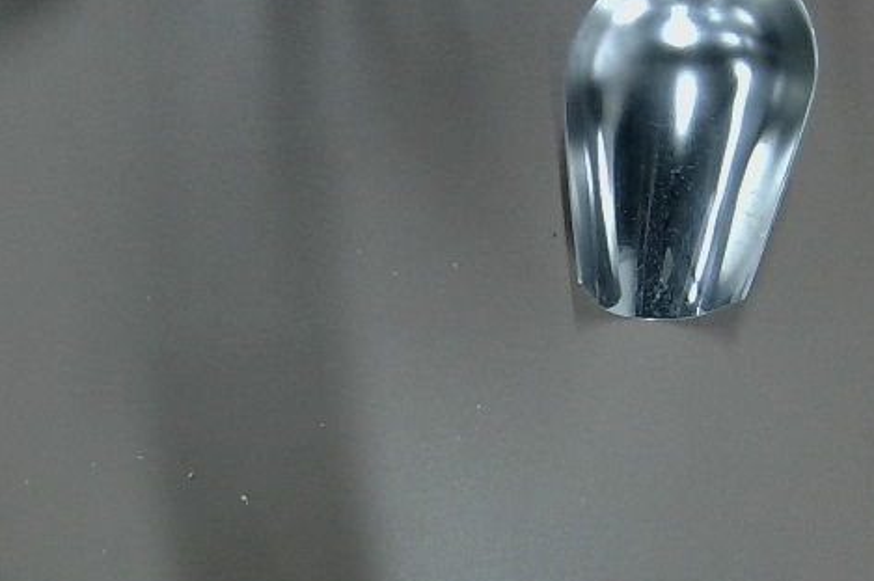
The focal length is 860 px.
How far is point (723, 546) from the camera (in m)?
0.372
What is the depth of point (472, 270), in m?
0.380
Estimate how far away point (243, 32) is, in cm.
38.8
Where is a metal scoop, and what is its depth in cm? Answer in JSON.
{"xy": [694, 144], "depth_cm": 34.6}
